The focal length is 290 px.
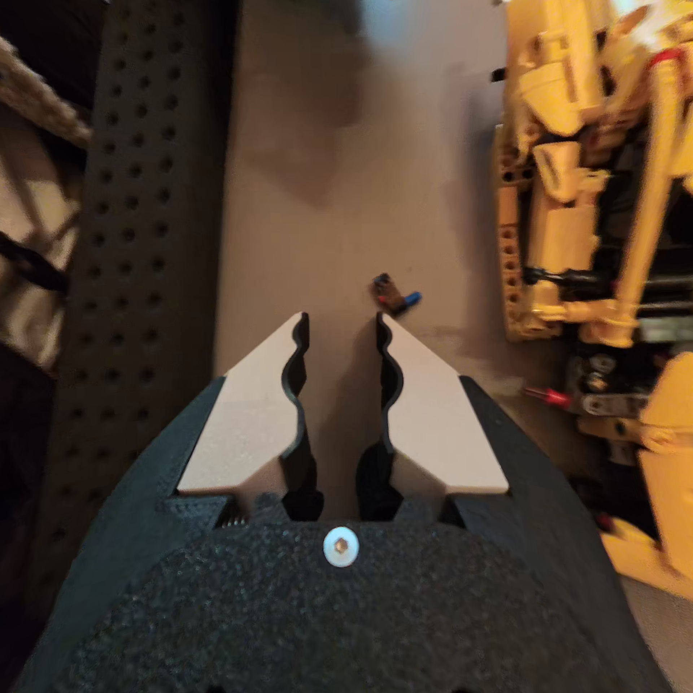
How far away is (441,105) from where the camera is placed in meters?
0.167

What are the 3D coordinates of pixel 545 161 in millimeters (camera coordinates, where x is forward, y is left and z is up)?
(111, -76, 71)

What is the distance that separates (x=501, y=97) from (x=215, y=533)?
229 mm

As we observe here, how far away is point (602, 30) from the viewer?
0.104 m

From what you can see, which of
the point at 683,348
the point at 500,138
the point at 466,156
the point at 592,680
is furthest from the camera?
the point at 466,156

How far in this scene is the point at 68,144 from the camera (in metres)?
0.254

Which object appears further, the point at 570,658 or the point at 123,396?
the point at 123,396

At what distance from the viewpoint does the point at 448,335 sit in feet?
0.486

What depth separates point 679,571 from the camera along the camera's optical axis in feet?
0.287

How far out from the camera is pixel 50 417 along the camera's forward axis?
183 mm

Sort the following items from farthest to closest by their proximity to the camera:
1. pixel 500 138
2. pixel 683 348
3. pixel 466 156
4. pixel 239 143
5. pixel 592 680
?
pixel 239 143, pixel 466 156, pixel 500 138, pixel 683 348, pixel 592 680

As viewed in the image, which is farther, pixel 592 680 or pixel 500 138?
pixel 500 138

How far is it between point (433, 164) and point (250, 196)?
0.371ft

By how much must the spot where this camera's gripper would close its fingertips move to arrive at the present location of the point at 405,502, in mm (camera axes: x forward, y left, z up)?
(-92, -13, -48)

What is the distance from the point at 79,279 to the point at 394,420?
0.217 m

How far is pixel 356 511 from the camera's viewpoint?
5.72 inches

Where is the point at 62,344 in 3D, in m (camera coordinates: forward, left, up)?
(0.178, 0.173, 0.001)

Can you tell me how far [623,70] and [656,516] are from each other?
0.141 meters

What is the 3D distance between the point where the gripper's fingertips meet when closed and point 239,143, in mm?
147

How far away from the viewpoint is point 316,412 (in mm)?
157

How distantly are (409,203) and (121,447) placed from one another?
20.8cm

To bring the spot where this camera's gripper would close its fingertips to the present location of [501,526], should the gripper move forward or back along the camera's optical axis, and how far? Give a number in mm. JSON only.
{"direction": "back", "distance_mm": 96}

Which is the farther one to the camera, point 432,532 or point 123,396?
point 123,396

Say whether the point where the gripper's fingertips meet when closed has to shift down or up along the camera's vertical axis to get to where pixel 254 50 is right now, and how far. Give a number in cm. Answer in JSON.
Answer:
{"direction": "up", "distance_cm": 19.2}

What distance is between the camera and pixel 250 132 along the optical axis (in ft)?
0.637

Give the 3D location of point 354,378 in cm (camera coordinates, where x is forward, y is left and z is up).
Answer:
(15.5, -0.4, -1.7)

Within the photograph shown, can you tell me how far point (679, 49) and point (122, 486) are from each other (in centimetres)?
18.1
